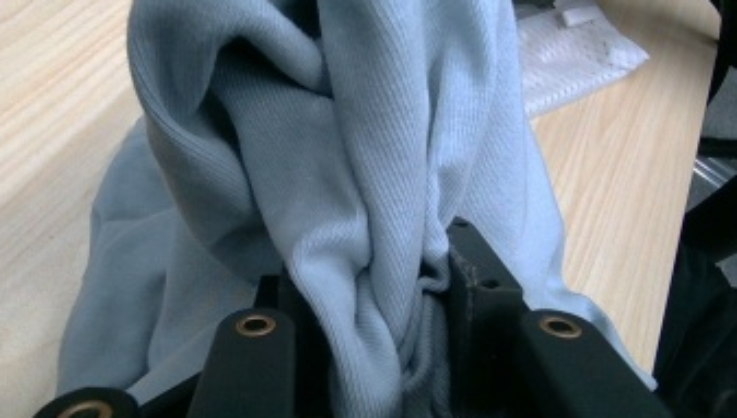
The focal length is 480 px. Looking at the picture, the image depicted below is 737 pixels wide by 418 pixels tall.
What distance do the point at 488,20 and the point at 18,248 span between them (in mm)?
183

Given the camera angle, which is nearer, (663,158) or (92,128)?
(92,128)

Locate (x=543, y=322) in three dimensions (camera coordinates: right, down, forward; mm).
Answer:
(27, 17, 74)

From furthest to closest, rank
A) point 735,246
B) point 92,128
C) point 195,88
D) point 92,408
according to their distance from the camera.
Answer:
point 735,246
point 92,128
point 195,88
point 92,408

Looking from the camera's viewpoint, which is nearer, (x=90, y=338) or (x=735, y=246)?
(x=90, y=338)

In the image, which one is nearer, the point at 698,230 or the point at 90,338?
the point at 90,338

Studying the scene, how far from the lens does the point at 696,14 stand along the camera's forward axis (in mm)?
389

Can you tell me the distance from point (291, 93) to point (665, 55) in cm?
36.4

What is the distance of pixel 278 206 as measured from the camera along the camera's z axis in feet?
0.279

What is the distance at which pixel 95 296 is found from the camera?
166 mm

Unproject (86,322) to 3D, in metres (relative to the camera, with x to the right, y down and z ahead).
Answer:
(-0.102, 0.041, 0.163)

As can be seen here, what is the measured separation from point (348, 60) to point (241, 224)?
3.7cm

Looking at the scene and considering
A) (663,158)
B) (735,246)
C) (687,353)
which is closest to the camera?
(663,158)

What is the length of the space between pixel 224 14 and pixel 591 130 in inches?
10.92

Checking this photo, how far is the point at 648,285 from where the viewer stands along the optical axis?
0.268 metres

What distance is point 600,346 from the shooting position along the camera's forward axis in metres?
0.069

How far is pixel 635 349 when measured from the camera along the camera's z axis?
0.814 ft

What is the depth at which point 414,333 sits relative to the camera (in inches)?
3.40

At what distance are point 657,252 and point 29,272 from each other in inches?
12.25

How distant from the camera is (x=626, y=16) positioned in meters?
0.359

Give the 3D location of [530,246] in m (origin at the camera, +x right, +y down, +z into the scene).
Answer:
(0.039, 0.009, 0.118)

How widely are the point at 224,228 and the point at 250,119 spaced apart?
2.3cm

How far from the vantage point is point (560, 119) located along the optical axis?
0.295 metres
